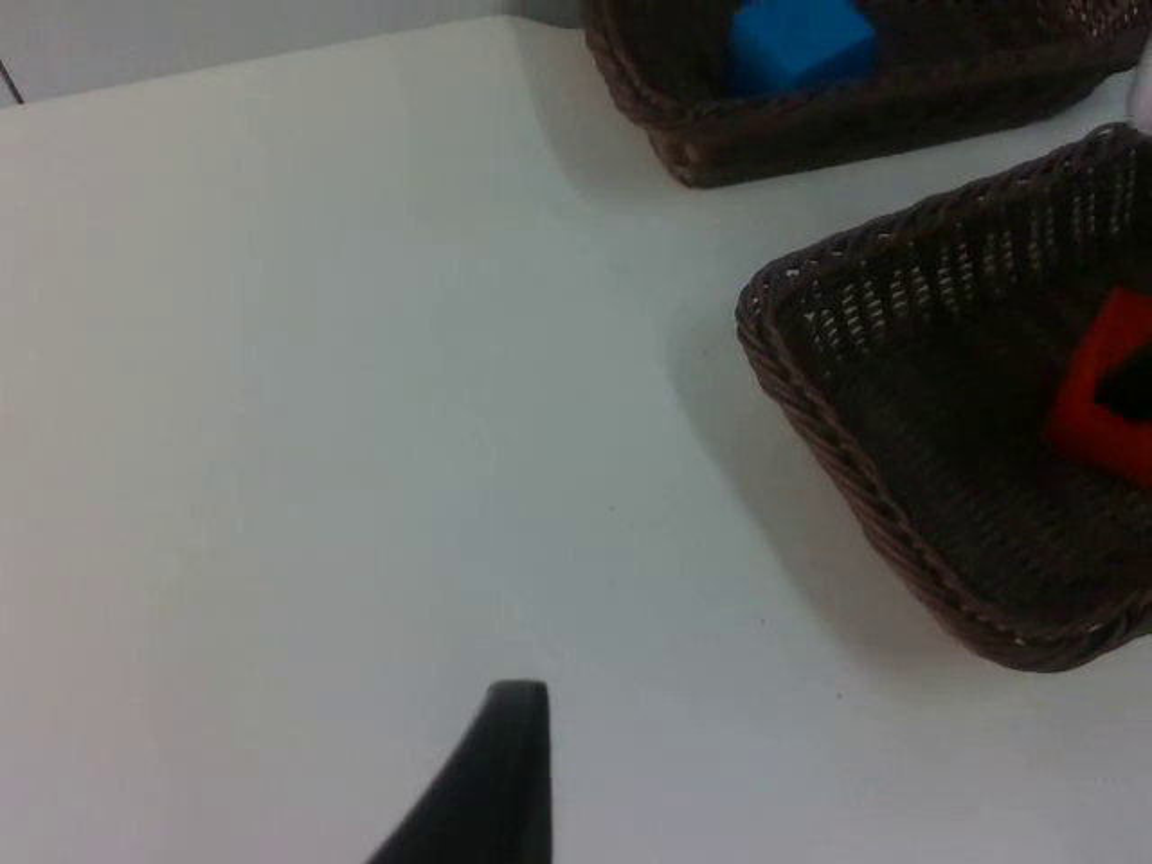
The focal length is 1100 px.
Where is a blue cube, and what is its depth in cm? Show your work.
Position in the image: (801, 40)
Edge pixels: (728, 49), (875, 49)
Apparent size = 875 - 728 = 147 px
True size ≈ 7.0 cm
Depth = focal length · true size / apparent size = 1100 · 7.0 / 147 = 52.4 cm
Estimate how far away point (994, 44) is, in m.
0.595
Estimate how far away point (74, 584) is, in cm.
45.3
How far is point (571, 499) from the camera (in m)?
0.472
